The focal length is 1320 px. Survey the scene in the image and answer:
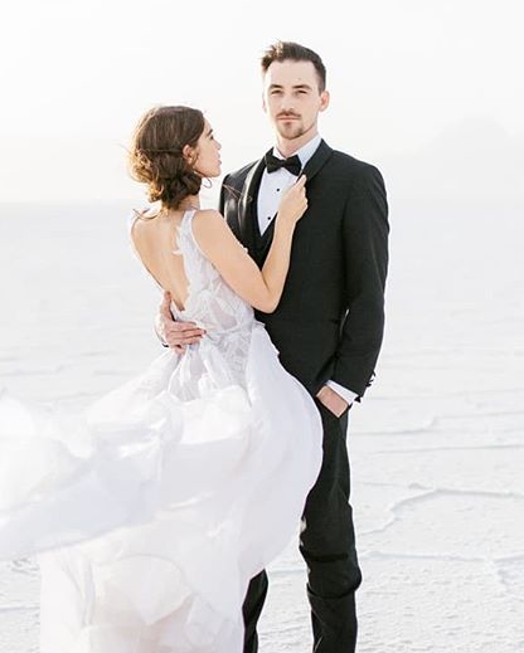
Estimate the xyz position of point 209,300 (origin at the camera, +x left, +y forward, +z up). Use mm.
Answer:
(128, 3238, 65)

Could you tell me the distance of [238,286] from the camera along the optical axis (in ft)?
10.4

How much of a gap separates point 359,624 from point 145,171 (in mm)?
1655

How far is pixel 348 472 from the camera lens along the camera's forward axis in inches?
131

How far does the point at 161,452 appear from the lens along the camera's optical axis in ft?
9.19

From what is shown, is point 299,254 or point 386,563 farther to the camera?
point 386,563

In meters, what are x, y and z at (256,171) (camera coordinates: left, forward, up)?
(0.01, 3.41, 0.40)

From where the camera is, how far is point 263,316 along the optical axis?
131 inches

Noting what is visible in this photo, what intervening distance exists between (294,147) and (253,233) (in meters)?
0.24

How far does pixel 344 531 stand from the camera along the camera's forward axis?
10.9ft

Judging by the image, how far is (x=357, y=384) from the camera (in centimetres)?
328

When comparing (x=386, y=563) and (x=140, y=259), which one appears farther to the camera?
(x=386, y=563)

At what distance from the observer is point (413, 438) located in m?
6.58

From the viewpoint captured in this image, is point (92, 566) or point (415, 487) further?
point (415, 487)

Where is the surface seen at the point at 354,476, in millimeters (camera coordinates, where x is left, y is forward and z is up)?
(-404, 5818, -653)

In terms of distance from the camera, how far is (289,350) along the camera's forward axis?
328 cm

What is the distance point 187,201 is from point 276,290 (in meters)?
0.31

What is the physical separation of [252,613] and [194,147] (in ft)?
4.00

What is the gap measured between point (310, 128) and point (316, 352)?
57 centimetres

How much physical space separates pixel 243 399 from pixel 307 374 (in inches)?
10.5

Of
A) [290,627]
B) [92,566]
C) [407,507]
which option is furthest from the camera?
[407,507]

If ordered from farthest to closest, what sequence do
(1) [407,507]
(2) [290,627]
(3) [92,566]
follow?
(1) [407,507], (2) [290,627], (3) [92,566]

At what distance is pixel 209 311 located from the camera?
10.7 ft
